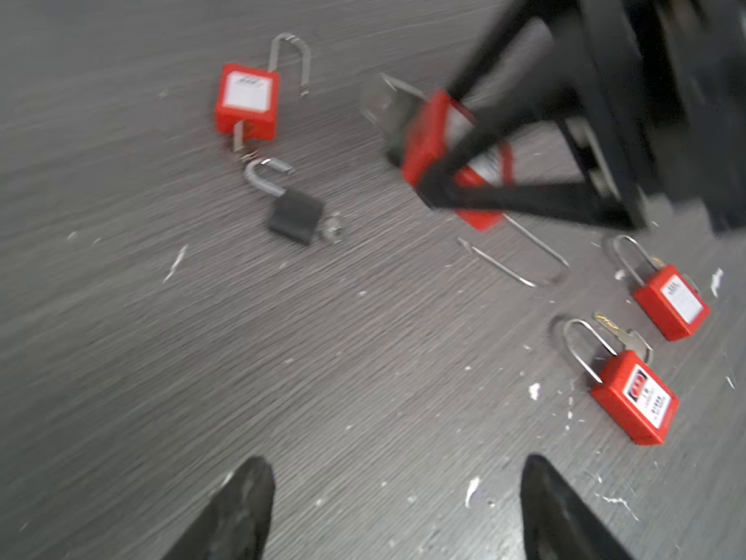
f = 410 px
If the photo were read like a map with north at the top, which of the red padlock near (249, 88) or the long-shackled padlock near (666, 297) would be further south?
Answer: the long-shackled padlock
If the arm is centered on the long-shackled padlock near (666, 297) and needs to be centered on the red padlock near (249, 88), does it move right or left in the camera view?
Answer: left
To stop the red padlock near (249, 88) from being pushed sideways into the long-shackled padlock near (666, 297), which side of the red padlock near (249, 88) should a stopper go on, right or left, as the camera sees it?
Answer: right
